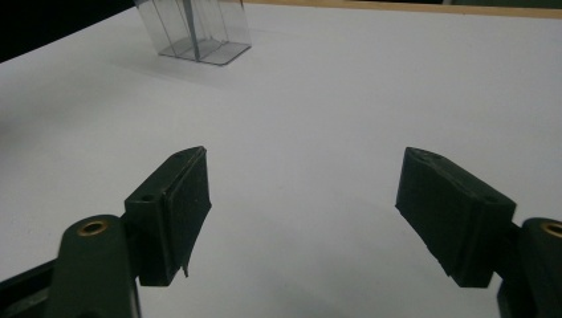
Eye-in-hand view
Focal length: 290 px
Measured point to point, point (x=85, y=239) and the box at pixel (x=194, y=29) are 306 millimeters apart.
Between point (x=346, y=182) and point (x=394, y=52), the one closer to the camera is point (x=346, y=182).
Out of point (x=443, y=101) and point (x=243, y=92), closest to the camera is point (x=443, y=101).
